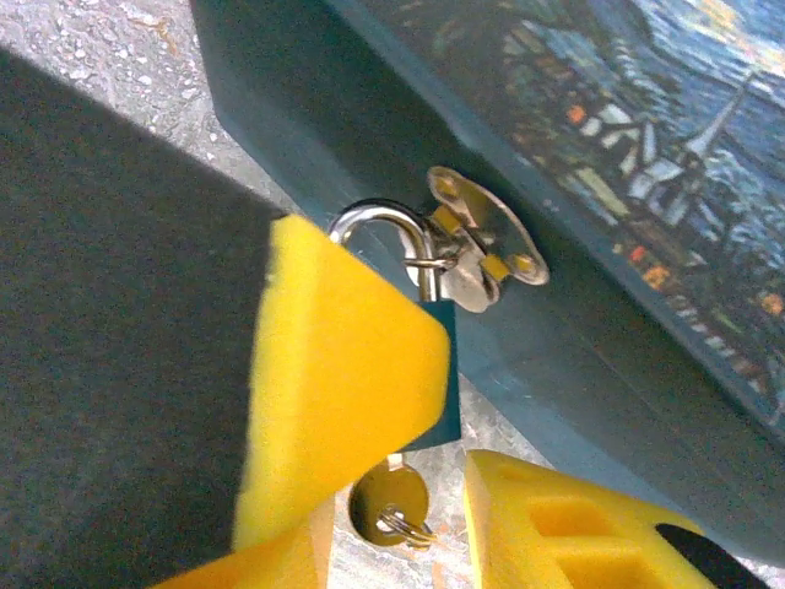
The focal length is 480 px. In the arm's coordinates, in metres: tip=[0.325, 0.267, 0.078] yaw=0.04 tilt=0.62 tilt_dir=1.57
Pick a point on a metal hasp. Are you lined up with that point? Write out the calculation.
Metal hasp: at (478, 252)
Spot straight below the gripper: (399, 476)
Offset right in the image ~ 0.015 m
Offset up in the image ~ 0.041 m
Image right, in the arm's axes = (cos(yaw), sin(yaw)) = (cos(0.04), sin(0.04)) = (0.999, 0.040)
Image up, in the arm's axes = (-sin(yaw), cos(yaw)) = (-0.040, 0.999)
Move = offset right * image right + offset up * image up = 0.015 * (0.999, 0.040) + 0.041 * (-0.040, 0.999) = (0.013, 0.042) m
Target = tip + move = (0.325, 0.267) + (0.013, 0.042) = (0.338, 0.309) m
Distance to move = sqrt(0.013**2 + 0.042**2) = 0.044 m
Lined up (within 0.02 m)? 0.044 >= 0.02, so no
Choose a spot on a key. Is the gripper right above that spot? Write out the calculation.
Key: at (390, 501)
Spot straight below the gripper: (399, 476)
Offset right in the image ~ -0.002 m
Offset up in the image ~ -0.001 m
Image right, in the arm's axes = (cos(yaw), sin(yaw)) = (cos(0.04), sin(0.04)) = (0.999, 0.040)
Image up, in the arm's axes = (-sin(yaw), cos(yaw)) = (-0.040, 0.999)
Move = offset right * image right + offset up * image up = -0.002 * (0.999, 0.040) + (-0.001) * (-0.040, 0.999) = (-0.002, -0.001) m
Target = tip + move = (0.325, 0.267) + (-0.002, -0.001) = (0.323, 0.266) m
Distance to move = sqrt((-0.002)**2 + (-0.001)**2) = 0.002 m
Lined up (within 0.02 m)? 0.002 < 0.02, so yes
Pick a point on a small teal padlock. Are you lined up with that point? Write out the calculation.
Small teal padlock: at (451, 415)
Spot straight below the gripper: (399, 476)
Offset right in the image ~ 0.009 m
Offset up in the image ~ 0.013 m
Image right, in the arm's axes = (cos(yaw), sin(yaw)) = (cos(0.04), sin(0.04)) = (0.999, 0.040)
Image up, in the arm's axes = (-sin(yaw), cos(yaw)) = (-0.040, 0.999)
Move = offset right * image right + offset up * image up = 0.009 * (0.999, 0.040) + 0.013 * (-0.040, 0.999) = (0.008, 0.013) m
Target = tip + move = (0.325, 0.267) + (0.008, 0.013) = (0.333, 0.280) m
Distance to move = sqrt(0.008**2 + 0.013**2) = 0.015 m
Lined up (within 0.02 m)? 0.015 < 0.02, so yes
